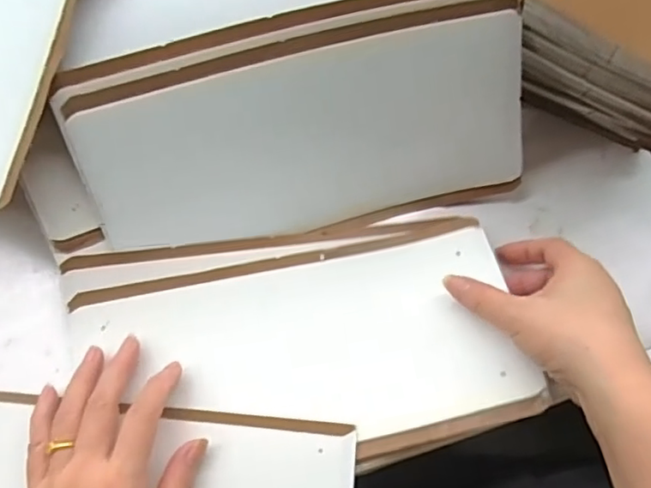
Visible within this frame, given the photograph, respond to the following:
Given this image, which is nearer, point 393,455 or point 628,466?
point 628,466

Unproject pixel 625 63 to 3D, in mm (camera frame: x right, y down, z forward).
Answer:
(169, -102, 332)

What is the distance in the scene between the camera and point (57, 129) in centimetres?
35.4

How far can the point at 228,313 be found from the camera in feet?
1.256

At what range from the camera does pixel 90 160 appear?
14.38 inches

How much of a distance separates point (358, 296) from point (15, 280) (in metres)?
0.241

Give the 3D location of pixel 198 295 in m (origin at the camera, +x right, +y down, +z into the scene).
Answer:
(-0.086, 0.035, 0.388)

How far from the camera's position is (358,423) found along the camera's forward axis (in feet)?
1.205

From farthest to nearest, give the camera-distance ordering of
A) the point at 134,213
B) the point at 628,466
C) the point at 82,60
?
1. the point at 134,213
2. the point at 82,60
3. the point at 628,466

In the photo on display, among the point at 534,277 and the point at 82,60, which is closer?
the point at 82,60

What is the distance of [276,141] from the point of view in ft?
1.292

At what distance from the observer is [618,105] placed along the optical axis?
385mm

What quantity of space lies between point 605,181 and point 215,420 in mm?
340

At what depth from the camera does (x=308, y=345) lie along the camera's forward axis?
375 mm

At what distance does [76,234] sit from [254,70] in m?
0.161

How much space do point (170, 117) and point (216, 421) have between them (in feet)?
0.645

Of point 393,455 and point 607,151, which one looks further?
point 607,151

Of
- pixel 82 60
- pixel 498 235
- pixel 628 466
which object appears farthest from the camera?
pixel 498 235

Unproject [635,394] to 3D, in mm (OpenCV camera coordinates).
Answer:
(151, 73, 288)

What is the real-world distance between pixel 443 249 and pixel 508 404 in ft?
0.369

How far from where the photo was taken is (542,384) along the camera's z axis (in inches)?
13.62

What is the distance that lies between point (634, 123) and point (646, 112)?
0.018 metres

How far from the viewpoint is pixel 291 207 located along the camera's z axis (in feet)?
1.351
